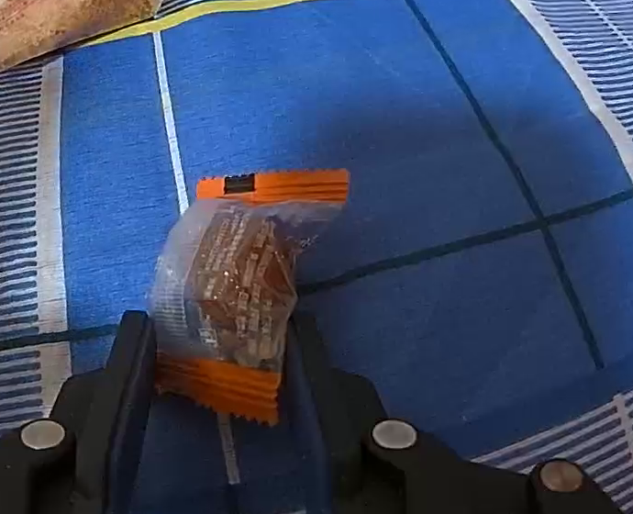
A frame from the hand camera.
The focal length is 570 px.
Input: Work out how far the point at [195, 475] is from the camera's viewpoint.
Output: 4.6 in
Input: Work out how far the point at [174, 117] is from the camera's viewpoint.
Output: 6.3 in
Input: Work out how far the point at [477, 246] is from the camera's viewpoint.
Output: 5.6 in
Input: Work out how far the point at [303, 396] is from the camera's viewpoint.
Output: 3.7 in
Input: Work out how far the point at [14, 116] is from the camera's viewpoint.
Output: 6.3 in
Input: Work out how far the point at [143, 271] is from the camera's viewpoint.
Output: 5.4 in
